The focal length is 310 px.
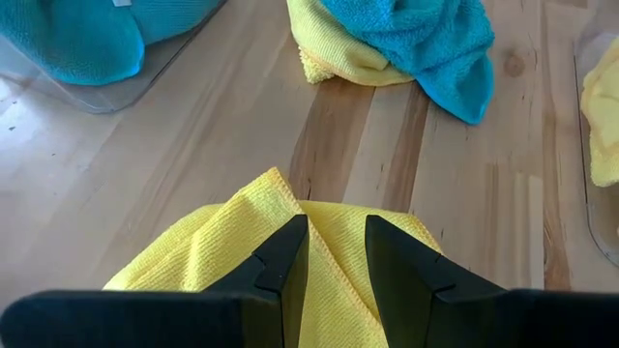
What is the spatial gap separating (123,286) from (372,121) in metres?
0.19

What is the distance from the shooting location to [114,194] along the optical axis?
20.8cm

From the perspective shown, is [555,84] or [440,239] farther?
[555,84]

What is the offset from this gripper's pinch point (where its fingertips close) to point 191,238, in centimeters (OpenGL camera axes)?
(-7.2, -1.2, -5.0)

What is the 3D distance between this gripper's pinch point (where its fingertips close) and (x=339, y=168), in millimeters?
114

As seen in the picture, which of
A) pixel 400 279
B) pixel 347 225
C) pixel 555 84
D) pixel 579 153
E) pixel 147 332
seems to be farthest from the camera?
pixel 555 84

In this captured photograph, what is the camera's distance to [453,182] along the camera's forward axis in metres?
0.22

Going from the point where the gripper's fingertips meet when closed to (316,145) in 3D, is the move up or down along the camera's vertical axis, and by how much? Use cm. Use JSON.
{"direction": "up", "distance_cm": 4.2}

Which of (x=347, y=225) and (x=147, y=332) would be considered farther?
(x=347, y=225)

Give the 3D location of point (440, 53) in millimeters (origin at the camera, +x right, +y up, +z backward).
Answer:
(97, 94, -235)

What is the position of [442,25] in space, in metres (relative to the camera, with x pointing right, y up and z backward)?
(0.098, 0.114, -0.234)

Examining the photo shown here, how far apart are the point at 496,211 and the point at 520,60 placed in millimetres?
152

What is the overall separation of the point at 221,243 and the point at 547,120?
257mm

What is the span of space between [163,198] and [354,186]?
0.420 feet

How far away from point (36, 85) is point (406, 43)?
29.1cm

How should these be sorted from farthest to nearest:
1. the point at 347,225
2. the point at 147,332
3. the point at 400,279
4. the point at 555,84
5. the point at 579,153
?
1. the point at 555,84
2. the point at 579,153
3. the point at 347,225
4. the point at 400,279
5. the point at 147,332

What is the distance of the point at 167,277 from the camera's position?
0.15 meters

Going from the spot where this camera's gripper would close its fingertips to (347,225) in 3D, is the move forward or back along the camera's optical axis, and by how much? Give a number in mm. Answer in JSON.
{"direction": "forward", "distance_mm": 66}

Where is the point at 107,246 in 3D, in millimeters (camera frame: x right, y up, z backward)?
(-127, -43, -193)

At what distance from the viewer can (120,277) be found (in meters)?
0.16

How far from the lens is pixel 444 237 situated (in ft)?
0.66

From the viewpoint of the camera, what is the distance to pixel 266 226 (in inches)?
6.46

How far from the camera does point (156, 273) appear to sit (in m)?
0.15

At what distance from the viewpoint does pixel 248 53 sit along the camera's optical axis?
268 millimetres

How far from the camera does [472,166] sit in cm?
22.3

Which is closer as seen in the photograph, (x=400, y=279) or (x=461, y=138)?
(x=400, y=279)

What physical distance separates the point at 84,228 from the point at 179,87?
12.3cm
